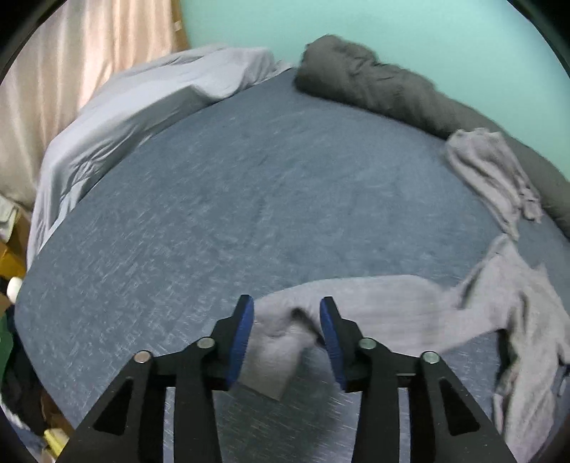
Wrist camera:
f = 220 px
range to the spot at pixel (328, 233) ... 10 inches
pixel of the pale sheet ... (142, 106)
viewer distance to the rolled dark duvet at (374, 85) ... 20 inches
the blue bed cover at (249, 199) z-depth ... 11 inches
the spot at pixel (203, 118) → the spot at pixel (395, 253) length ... 19 inches
